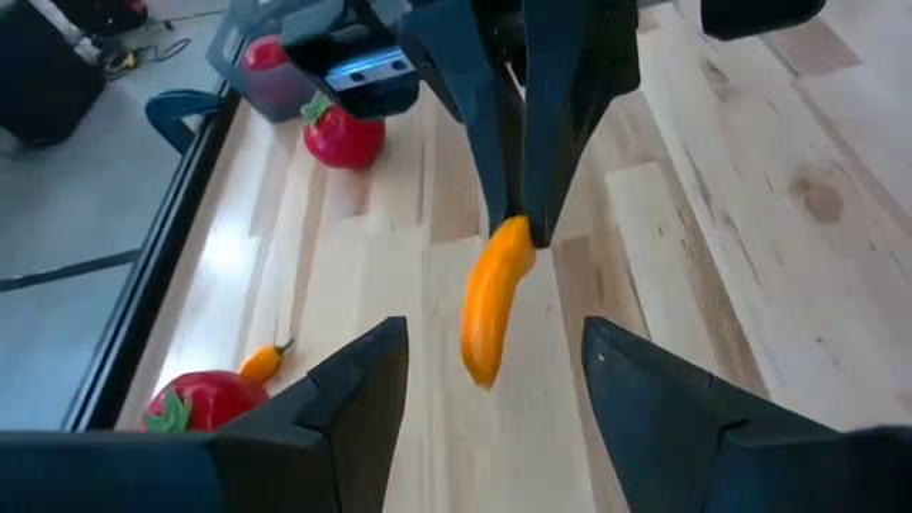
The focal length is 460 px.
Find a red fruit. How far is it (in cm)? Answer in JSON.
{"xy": [344, 140], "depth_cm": 36.0}
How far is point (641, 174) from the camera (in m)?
0.30
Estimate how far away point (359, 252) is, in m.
0.34
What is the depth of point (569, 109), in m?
0.14
